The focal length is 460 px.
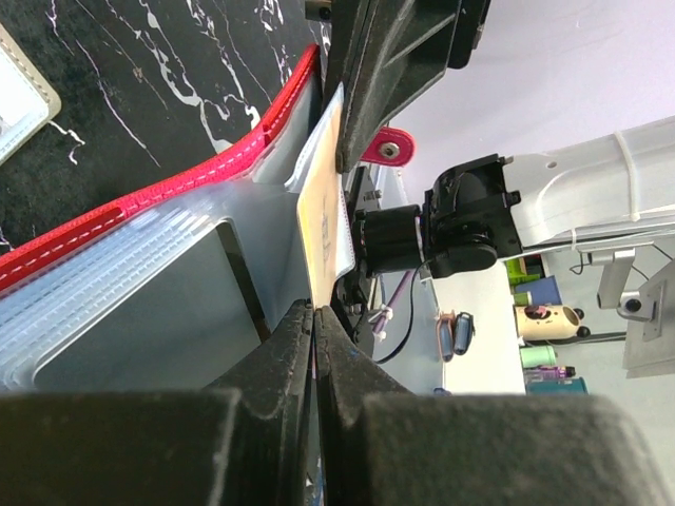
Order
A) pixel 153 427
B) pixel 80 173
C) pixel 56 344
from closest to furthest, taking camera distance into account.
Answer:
pixel 153 427
pixel 56 344
pixel 80 173

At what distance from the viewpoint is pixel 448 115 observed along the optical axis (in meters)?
0.658

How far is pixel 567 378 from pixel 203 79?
2.890 m

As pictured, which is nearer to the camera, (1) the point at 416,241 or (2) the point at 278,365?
(2) the point at 278,365

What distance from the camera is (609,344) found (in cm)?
271.0

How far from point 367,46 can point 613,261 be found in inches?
29.40

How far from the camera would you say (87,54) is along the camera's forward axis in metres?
0.162

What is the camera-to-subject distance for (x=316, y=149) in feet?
0.423

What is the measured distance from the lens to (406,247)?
1.371 feet

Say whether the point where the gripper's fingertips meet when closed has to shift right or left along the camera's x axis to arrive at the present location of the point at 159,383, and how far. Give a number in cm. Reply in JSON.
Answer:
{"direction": "left", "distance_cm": 3.8}

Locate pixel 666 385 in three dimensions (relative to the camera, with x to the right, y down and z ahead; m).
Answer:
(1.746, 0.704, 2.459)

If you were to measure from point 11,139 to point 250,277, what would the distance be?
74mm

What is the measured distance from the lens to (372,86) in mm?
152

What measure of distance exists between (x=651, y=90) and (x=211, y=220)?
669mm

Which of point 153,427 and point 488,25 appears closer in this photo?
point 153,427

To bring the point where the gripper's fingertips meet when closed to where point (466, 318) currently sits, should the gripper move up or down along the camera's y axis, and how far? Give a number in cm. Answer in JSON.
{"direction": "down", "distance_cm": 10.9}

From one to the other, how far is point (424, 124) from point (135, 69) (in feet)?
1.784

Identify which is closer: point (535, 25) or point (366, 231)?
point (366, 231)

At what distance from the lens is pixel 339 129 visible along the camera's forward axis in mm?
151

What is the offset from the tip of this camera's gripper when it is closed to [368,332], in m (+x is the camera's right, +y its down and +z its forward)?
(0.038, 0.058, 0.293)

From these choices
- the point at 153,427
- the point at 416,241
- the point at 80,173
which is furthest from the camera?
the point at 416,241

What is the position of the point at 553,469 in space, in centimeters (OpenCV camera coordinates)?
(1.5, 1.5, 3.1)

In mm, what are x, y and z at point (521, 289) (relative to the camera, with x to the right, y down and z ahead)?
(1219, 242, 3067)

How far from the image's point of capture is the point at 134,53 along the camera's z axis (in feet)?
0.612

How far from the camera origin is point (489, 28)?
571 millimetres

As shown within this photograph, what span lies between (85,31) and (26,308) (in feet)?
0.401

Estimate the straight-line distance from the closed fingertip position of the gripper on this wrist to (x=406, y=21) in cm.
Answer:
11.1
